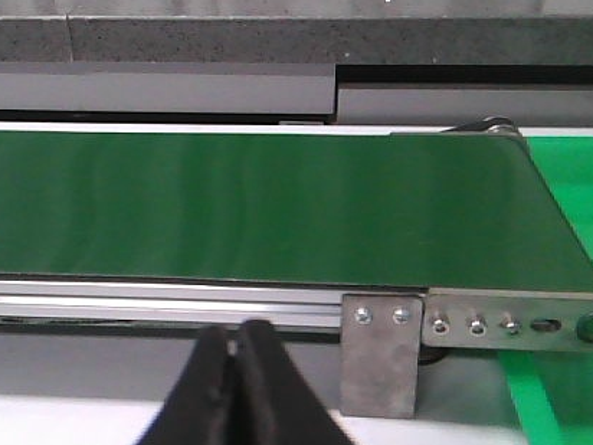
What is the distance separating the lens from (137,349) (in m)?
0.378

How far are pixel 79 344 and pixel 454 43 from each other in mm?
367

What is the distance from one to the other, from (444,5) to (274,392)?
0.546 meters

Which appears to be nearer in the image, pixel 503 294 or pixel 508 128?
pixel 503 294

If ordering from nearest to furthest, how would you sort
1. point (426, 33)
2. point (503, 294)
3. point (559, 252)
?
point (503, 294)
point (559, 252)
point (426, 33)

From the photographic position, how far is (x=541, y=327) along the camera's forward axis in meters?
0.311

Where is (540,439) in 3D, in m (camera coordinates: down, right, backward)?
(0.085, 0.095, -0.298)

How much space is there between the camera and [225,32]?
0.563 m

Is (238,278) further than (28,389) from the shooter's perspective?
No

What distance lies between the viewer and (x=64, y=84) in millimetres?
604

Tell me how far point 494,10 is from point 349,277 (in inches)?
13.66

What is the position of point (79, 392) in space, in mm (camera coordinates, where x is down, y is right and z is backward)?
(84, -107, -349)

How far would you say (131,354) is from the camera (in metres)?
0.373

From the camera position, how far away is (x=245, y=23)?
0.560 metres

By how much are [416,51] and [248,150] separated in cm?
21.8

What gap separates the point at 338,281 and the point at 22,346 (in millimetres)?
182

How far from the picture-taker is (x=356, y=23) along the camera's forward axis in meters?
0.559

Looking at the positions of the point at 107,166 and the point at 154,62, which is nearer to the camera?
the point at 107,166

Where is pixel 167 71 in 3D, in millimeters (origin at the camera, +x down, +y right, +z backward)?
(-129, -110, -595)

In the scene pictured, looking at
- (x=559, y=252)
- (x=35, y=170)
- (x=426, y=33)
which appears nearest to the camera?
(x=559, y=252)

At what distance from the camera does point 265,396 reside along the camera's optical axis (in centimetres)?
9.0

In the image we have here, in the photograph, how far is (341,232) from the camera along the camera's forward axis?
34.5 centimetres

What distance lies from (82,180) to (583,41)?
0.399m
